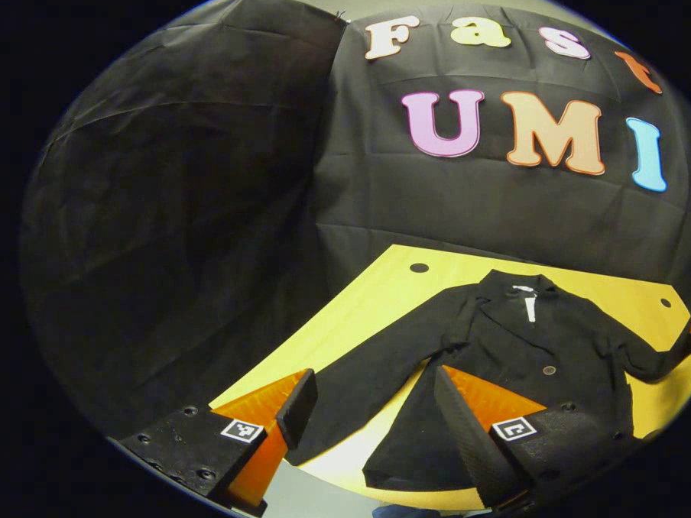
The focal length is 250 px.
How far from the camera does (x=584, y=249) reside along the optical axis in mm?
492

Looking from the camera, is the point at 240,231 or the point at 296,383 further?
the point at 240,231

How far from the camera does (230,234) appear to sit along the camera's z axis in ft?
2.19

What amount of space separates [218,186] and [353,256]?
26.06 inches

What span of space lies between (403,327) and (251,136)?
0.73 m

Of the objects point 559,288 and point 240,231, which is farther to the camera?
point 240,231

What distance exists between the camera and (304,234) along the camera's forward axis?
3.307 feet

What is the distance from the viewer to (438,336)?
361 mm

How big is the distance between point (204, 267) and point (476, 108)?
1005mm

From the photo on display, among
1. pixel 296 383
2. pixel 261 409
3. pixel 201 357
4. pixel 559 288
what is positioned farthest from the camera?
pixel 201 357

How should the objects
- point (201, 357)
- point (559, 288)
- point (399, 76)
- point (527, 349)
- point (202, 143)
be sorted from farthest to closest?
point (399, 76) > point (201, 357) > point (202, 143) > point (559, 288) > point (527, 349)

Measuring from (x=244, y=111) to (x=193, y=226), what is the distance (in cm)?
41.4

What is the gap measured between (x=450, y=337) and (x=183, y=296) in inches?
25.02

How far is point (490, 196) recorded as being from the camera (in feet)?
2.23

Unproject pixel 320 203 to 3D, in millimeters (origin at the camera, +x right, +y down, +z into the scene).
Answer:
(-113, -274, 1032)

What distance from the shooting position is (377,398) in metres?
0.27

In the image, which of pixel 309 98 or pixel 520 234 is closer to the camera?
pixel 520 234

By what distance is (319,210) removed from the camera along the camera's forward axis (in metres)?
1.05

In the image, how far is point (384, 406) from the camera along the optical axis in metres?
0.26

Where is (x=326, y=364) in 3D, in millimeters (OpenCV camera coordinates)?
(-34, 187, 349)

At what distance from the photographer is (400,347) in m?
0.35

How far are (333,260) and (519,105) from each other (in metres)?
1.05

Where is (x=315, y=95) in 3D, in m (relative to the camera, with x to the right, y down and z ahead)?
(-0.153, -0.763, 0.786)
